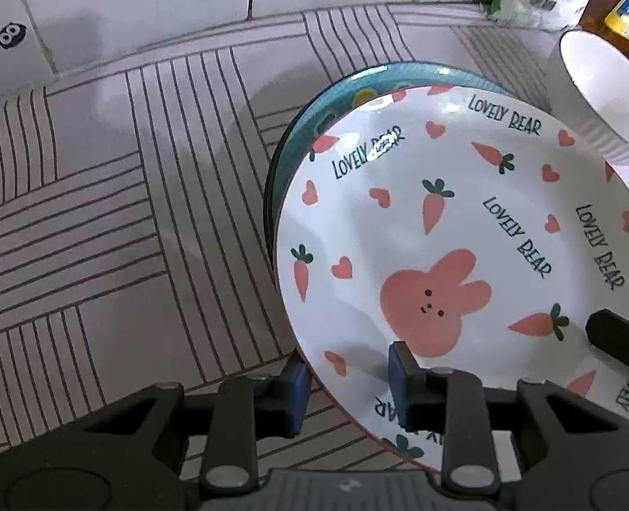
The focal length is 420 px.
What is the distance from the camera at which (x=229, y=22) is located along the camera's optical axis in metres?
0.267

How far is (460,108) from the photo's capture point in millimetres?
202

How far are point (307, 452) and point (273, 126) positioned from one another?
0.188 m

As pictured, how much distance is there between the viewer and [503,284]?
0.192m

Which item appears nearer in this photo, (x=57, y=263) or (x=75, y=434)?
(x=75, y=434)

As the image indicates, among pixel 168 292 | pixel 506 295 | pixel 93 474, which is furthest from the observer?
pixel 168 292

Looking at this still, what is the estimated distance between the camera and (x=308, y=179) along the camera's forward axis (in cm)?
17.7

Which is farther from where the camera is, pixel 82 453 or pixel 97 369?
pixel 97 369

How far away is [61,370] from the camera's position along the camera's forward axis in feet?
0.616

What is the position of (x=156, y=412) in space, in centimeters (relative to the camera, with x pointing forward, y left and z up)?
(8.0, 3.4, -3.3)

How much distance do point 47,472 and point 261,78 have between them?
0.255m

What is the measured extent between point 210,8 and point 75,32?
0.094 meters

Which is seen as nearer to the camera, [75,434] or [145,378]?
[75,434]

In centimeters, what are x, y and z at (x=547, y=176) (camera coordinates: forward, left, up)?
(20.0, -12.5, 4.4)

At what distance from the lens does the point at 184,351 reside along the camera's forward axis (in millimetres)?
205

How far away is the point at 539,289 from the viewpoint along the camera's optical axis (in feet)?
0.629

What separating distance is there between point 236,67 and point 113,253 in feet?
0.471

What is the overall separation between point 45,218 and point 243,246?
123 mm

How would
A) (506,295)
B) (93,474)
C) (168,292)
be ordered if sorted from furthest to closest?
1. (168,292)
2. (506,295)
3. (93,474)

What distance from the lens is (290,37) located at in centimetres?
27.4

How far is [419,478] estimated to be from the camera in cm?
6.1

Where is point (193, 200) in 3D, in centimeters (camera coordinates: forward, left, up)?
(22.8, 6.8, 3.1)
